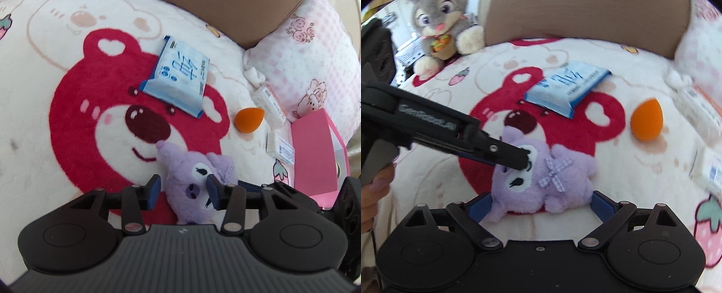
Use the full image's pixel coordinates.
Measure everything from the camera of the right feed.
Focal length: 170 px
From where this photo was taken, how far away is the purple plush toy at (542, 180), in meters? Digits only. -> 0.13
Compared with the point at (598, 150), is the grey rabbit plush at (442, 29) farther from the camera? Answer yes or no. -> Yes.
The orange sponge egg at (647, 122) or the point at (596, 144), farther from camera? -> point at (596, 144)
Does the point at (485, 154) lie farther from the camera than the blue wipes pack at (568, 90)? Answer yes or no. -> No.
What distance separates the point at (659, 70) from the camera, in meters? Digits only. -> 0.21
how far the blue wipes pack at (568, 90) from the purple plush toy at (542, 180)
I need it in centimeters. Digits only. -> 13
